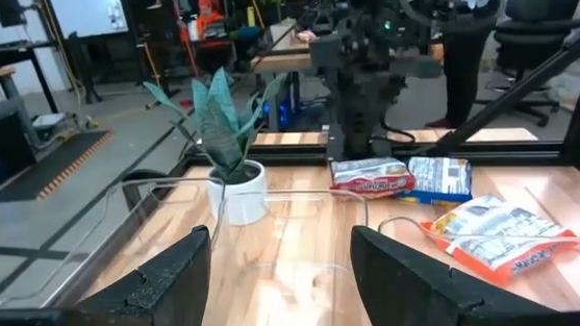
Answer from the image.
The longest visible dimension of the red Maruchan packet at (375,178) is 0.13m.
